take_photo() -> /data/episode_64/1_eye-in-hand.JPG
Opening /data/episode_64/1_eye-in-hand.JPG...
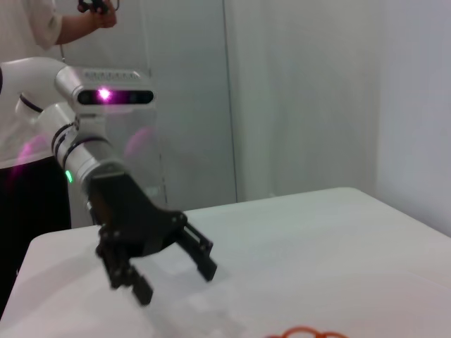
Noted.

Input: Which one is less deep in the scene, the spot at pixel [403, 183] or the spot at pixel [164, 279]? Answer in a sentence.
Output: Weighing the spot at pixel [403, 183] against the spot at pixel [164, 279] for camera distance, the nearer is the spot at pixel [164, 279].
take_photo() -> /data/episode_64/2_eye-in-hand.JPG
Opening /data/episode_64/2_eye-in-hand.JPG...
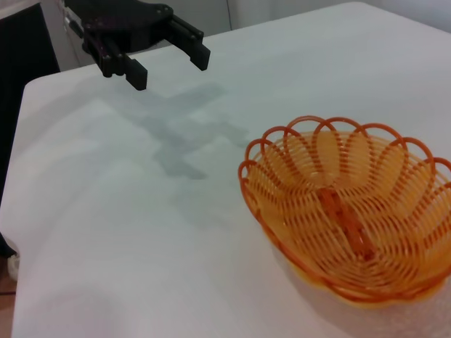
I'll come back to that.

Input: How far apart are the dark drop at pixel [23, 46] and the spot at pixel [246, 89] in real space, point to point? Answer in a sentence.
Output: A straight line from the dark drop at pixel [23, 46] to the spot at pixel [246, 89] would be 0.86 meters long.
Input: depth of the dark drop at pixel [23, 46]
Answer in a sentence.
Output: Seen from the camera, the dark drop at pixel [23, 46] lies at a depth of 1.19 meters.
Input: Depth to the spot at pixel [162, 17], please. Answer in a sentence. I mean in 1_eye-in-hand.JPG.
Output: The distance from the camera to the spot at pixel [162, 17] is 1.98 meters.
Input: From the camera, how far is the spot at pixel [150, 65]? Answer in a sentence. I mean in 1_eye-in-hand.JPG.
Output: As far as I can tell, the spot at pixel [150, 65] is 2.03 meters from the camera.
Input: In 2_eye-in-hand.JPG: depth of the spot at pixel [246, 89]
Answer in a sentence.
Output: The depth at the spot at pixel [246, 89] is 0.58 meters.
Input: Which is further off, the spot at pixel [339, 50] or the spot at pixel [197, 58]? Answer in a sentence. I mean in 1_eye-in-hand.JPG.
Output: Between the spot at pixel [339, 50] and the spot at pixel [197, 58], the one lying at greater depth is the spot at pixel [197, 58].
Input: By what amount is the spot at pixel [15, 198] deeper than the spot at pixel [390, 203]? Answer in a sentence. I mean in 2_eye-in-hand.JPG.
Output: Relative to the spot at pixel [390, 203], the spot at pixel [15, 198] is further back by 0.10 meters.
